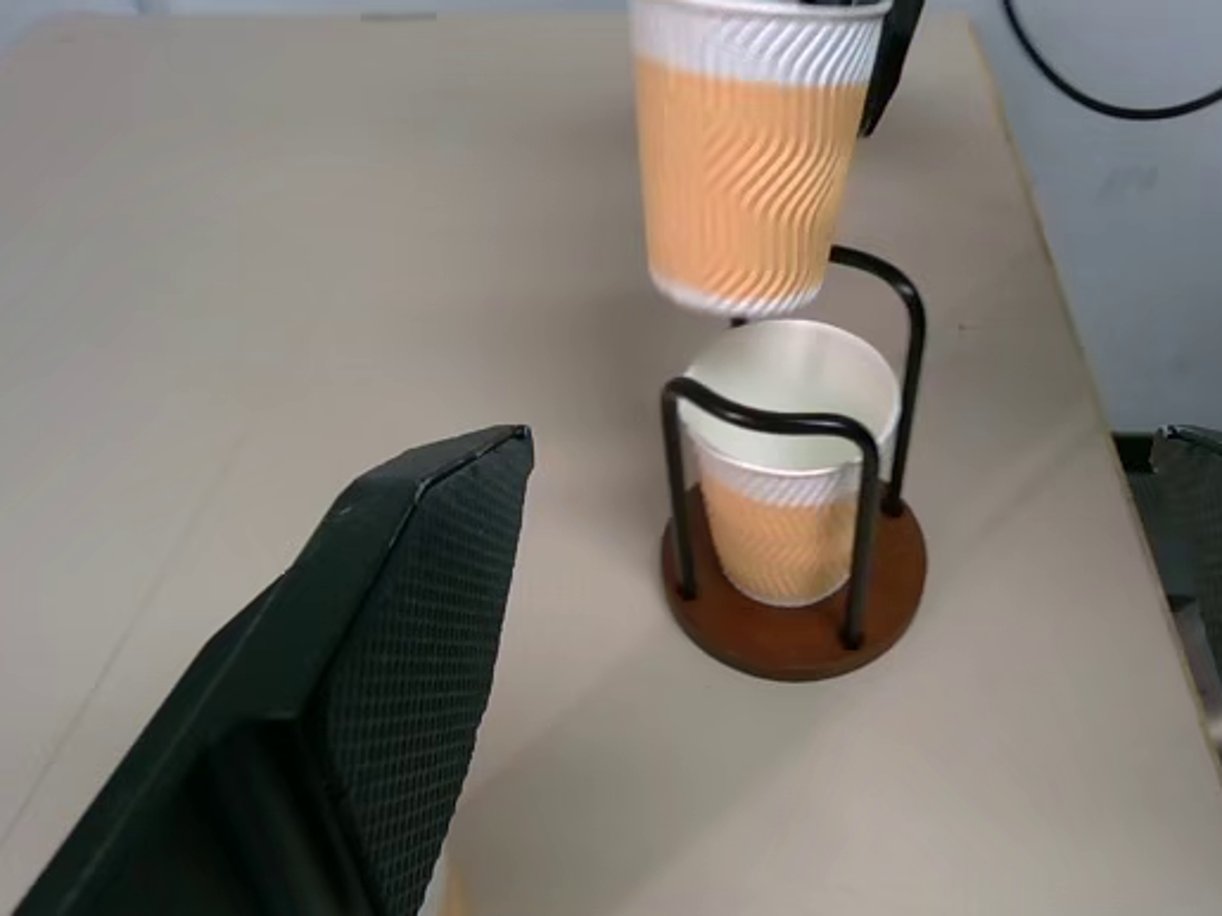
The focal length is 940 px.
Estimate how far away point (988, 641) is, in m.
0.340
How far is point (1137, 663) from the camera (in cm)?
33.1
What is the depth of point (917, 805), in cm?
29.9
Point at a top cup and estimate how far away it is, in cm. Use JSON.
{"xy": [753, 77], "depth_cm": 23.9}
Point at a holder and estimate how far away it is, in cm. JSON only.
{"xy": [826, 639], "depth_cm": 33.4}
